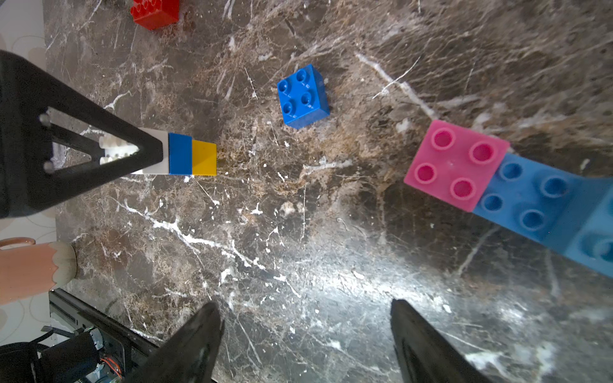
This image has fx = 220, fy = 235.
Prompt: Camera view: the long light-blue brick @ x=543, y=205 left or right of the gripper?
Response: right

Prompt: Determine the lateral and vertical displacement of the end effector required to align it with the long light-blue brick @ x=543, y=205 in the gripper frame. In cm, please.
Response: right 11.0 cm, then up 3.8 cm

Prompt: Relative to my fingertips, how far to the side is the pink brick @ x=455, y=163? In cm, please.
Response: right 6.9 cm

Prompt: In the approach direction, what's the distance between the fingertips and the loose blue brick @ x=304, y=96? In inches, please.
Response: ~4.0 in

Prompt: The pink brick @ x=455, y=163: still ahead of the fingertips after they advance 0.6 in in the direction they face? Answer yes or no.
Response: yes

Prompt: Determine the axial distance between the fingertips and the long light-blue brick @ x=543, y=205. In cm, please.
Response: ~2.4 cm

